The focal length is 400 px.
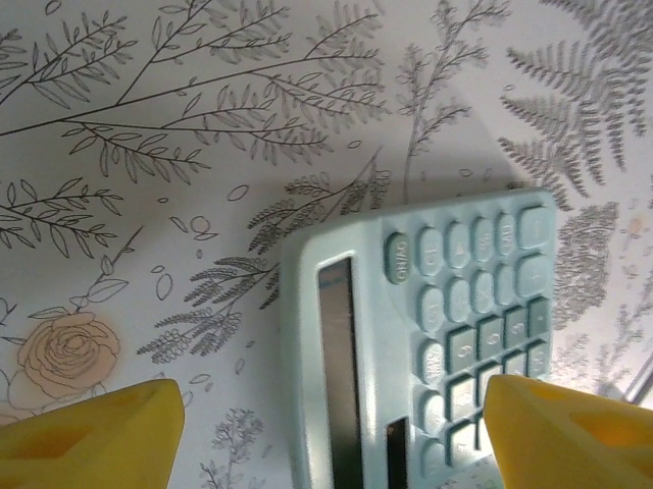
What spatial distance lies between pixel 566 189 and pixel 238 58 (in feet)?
0.551

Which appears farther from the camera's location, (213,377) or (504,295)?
(504,295)

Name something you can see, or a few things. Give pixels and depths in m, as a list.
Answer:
- pale teal calculator (449, 337): 0.154 m

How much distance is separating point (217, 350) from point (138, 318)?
0.096ft

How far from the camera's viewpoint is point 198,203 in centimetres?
13.2

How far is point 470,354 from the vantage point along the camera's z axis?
6.28 inches

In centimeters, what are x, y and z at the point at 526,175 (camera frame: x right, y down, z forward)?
(9.3, -3.2, 18.6)

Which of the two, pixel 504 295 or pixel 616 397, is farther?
pixel 616 397

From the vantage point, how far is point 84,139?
116mm

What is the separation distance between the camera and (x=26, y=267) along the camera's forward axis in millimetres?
116

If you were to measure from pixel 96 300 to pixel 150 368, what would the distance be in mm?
29

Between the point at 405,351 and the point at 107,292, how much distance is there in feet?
0.336

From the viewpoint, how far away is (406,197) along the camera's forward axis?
0.163 m

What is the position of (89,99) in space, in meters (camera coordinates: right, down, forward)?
(-0.070, -0.042, 0.115)

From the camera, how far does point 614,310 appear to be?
23.1 cm

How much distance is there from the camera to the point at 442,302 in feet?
0.485

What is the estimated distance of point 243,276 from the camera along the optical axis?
14.2 centimetres
